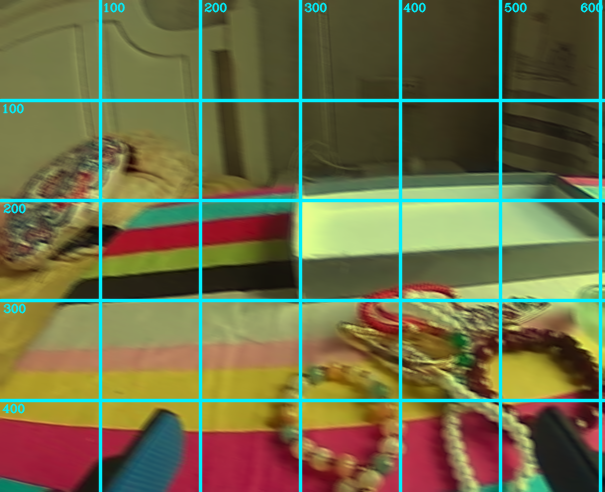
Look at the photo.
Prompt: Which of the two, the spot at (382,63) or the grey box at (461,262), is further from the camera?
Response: The spot at (382,63).

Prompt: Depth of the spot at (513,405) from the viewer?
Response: About 6.9 inches.

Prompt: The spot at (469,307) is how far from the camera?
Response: About 9.3 inches.

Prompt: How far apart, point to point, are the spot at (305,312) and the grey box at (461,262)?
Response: About 4.4 inches.

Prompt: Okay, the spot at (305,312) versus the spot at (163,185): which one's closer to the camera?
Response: The spot at (305,312).

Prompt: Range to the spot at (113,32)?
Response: About 39.1 inches.

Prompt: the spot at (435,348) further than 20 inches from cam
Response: Nope.

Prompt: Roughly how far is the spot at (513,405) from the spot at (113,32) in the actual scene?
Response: About 49.3 inches.

